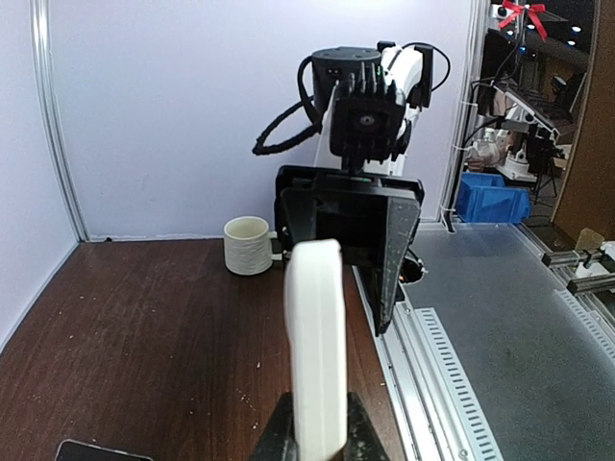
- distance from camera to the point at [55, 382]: 369 mm
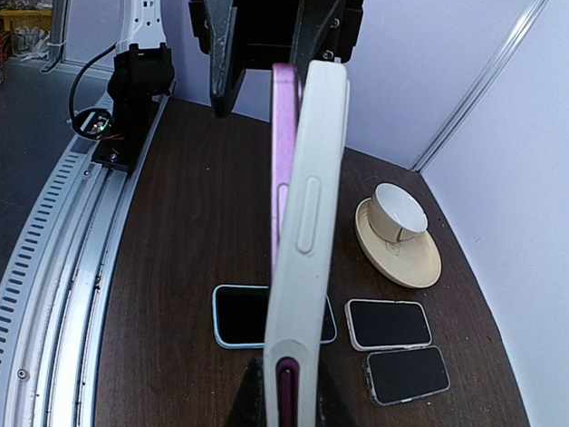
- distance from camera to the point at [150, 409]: 229 mm
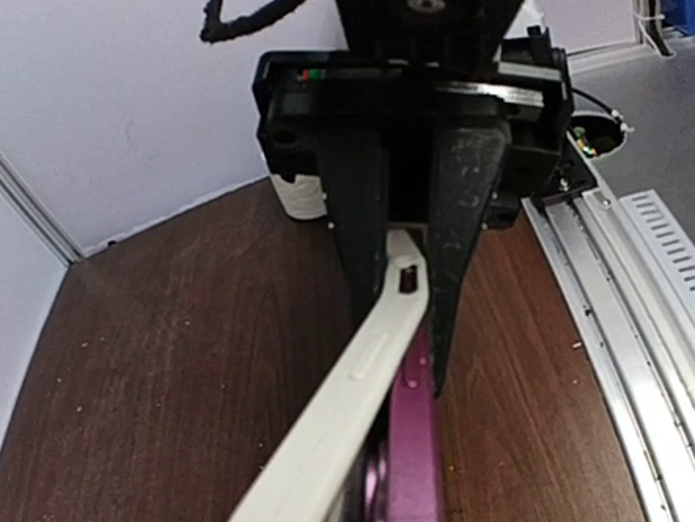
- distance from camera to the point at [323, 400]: 85 mm
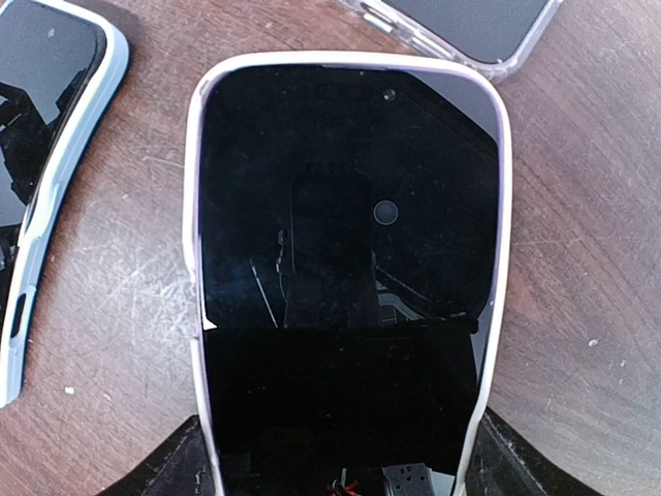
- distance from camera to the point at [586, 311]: 90 mm
